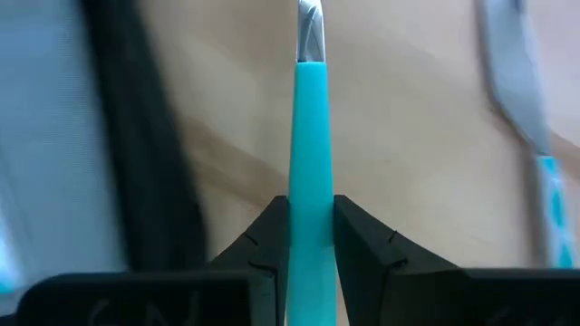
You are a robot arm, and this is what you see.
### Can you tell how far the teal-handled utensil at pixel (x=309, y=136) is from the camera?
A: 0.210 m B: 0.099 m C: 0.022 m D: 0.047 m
B

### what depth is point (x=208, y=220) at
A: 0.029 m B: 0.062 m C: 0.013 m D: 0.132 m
D

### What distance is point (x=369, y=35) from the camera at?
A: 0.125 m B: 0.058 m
A

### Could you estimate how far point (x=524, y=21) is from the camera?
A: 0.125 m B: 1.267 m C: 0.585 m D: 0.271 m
A

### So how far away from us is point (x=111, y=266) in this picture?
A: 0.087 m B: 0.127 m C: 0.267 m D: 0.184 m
B

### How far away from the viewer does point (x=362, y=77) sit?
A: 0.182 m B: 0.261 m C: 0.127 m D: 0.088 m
C

